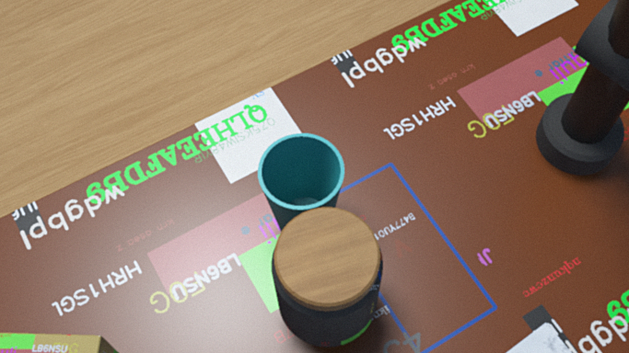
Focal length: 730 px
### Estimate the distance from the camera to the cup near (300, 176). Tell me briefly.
Looks like 650 millimeters.

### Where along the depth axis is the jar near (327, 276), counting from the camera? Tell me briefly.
About 533 millimeters.

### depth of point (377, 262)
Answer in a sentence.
The camera is 537 millimeters from point (377, 262).

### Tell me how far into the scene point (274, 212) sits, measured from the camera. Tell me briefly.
About 609 millimeters from the camera.

